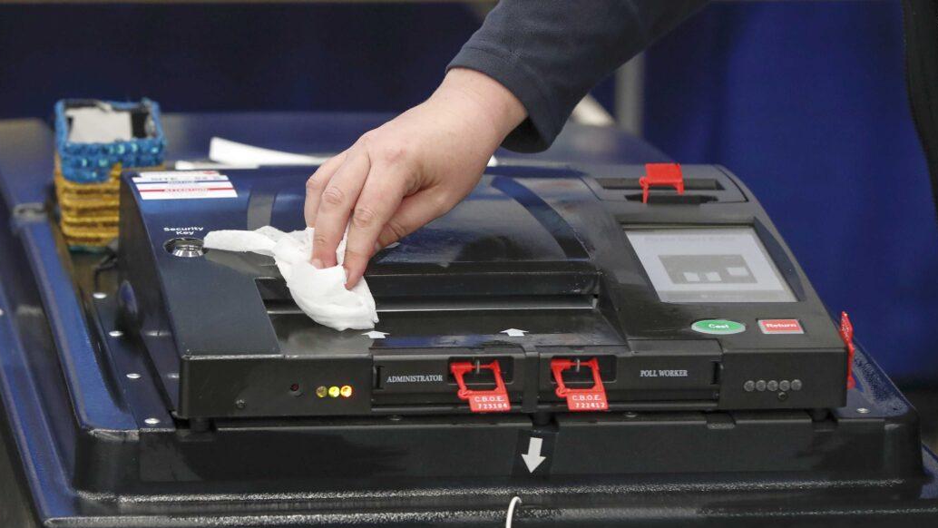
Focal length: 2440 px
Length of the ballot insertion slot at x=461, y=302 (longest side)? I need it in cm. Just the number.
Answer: 22
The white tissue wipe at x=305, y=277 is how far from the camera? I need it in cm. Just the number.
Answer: 158
